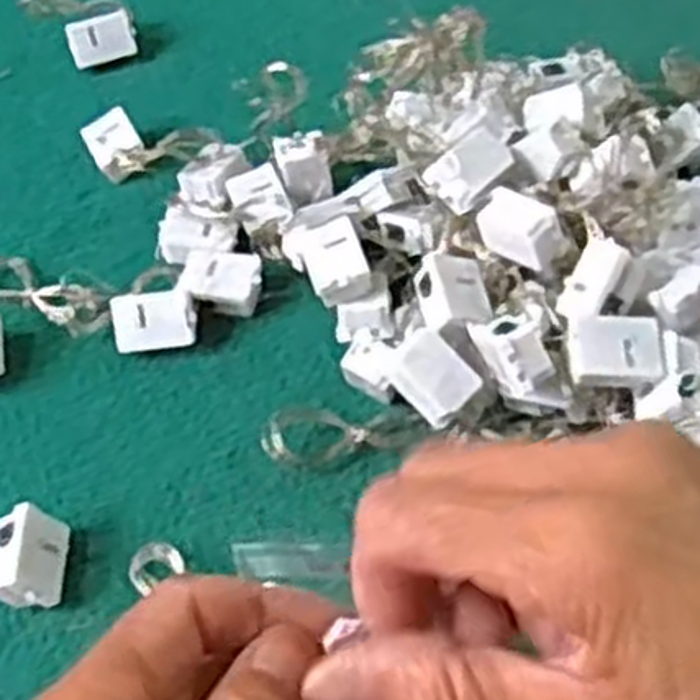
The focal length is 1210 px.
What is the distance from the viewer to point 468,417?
0.380 meters

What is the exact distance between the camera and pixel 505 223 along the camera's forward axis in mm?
388

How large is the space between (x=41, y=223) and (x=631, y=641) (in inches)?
11.95

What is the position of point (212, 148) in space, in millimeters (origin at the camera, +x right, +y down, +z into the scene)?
(-52, -76, 452)

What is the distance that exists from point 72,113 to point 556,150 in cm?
21.3

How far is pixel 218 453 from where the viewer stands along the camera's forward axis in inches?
15.52

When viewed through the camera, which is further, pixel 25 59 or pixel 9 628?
pixel 25 59

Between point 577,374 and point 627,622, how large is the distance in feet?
0.444

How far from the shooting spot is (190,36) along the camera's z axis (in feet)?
1.722

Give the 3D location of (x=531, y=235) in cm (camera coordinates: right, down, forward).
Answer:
(5.7, -3.6, 38.2)

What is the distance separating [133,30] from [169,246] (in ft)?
0.438

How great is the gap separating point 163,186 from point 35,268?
59mm

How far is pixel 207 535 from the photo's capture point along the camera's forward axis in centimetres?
37.6

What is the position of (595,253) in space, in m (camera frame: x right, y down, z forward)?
(0.076, -0.030, 0.375)

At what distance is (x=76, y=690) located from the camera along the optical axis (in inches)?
9.78

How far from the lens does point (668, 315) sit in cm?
37.0

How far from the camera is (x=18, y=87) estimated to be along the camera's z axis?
512mm

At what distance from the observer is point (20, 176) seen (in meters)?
0.479

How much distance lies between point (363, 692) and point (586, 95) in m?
0.233
